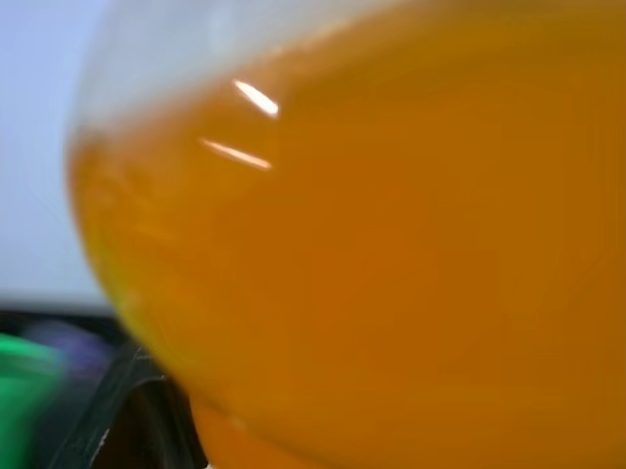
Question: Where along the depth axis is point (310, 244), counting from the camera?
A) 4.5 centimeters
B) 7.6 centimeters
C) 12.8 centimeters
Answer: C

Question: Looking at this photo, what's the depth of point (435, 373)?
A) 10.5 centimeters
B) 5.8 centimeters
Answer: A

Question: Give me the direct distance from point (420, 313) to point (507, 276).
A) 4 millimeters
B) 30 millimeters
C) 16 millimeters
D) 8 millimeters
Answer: B

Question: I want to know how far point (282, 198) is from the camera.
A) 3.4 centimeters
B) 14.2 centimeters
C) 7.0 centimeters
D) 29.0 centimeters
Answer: B

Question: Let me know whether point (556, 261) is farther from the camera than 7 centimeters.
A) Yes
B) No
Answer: A

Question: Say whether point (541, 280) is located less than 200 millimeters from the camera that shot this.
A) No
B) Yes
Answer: B

